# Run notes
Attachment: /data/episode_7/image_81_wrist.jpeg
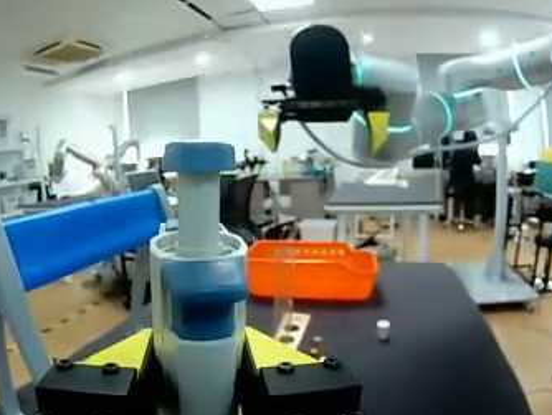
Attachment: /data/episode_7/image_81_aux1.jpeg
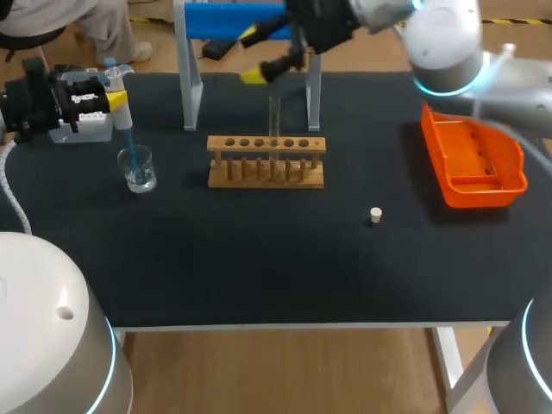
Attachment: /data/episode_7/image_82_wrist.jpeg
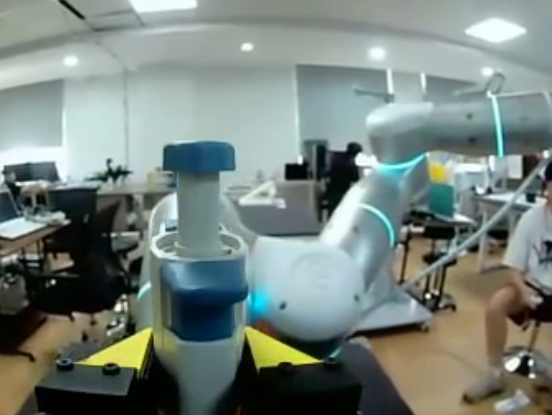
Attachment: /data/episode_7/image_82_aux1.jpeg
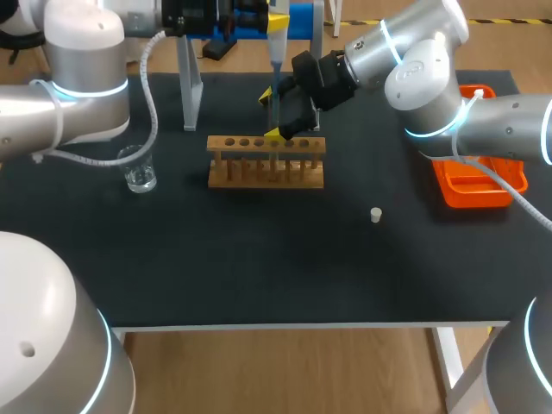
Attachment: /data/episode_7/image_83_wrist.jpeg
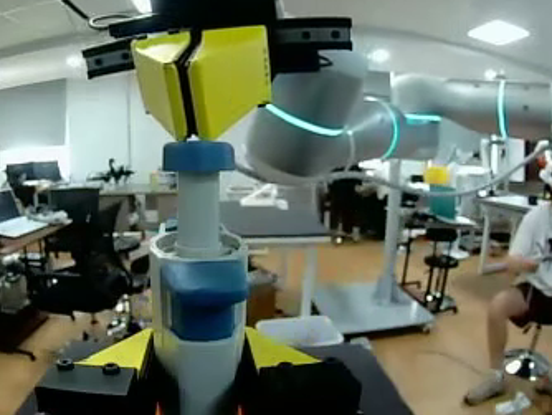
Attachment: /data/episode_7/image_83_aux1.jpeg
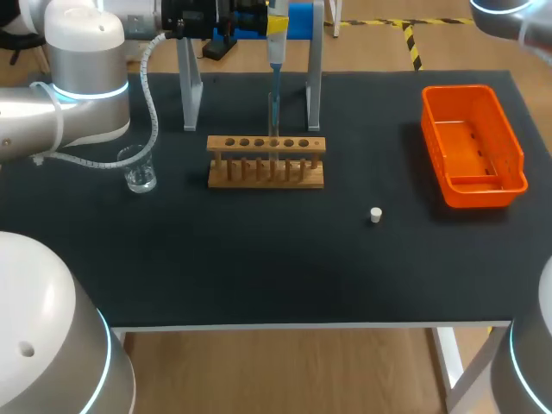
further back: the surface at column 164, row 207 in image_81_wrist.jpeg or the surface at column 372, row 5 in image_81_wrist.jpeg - The surface at column 372, row 5 in image_81_wrist.jpeg.
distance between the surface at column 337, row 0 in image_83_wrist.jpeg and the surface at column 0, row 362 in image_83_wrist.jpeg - 13.0 feet.
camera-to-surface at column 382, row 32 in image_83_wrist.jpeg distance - 12.0 feet.
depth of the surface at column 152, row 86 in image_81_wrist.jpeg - 19.3 feet.
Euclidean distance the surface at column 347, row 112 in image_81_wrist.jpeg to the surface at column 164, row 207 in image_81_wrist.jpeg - 0.9 feet.
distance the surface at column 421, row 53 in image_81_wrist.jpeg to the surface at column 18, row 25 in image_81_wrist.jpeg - 18.1 feet.
